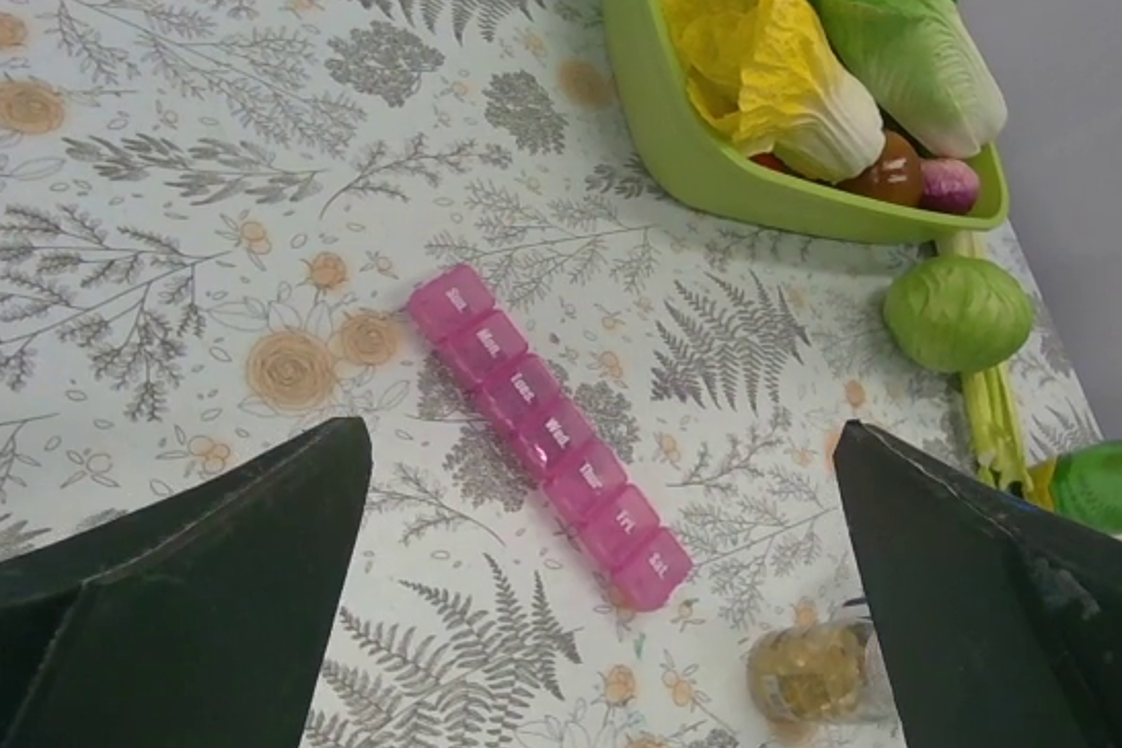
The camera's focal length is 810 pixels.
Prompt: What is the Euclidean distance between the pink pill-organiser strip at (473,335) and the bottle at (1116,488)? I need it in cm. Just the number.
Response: 48.2

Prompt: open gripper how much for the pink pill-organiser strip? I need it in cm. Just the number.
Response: 4.1

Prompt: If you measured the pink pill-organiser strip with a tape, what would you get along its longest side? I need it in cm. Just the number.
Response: 19.8

